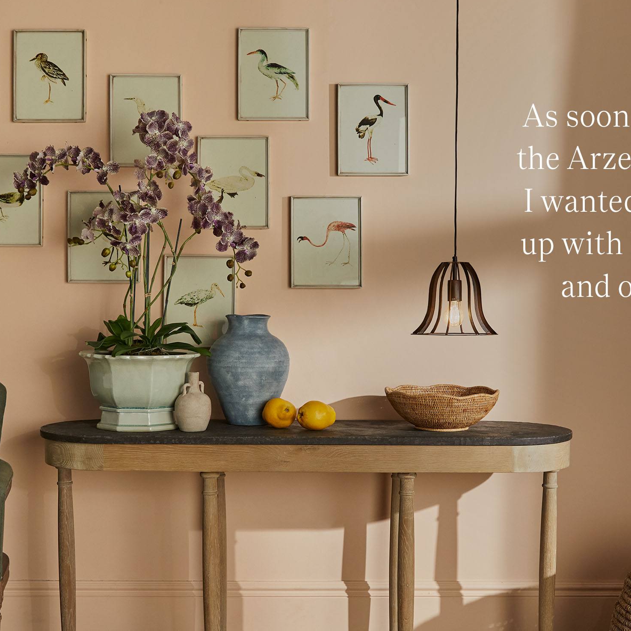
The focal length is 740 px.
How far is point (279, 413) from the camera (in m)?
2.303
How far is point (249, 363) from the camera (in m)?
2.373
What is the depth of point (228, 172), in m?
2.607
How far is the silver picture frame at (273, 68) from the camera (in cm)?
260.0
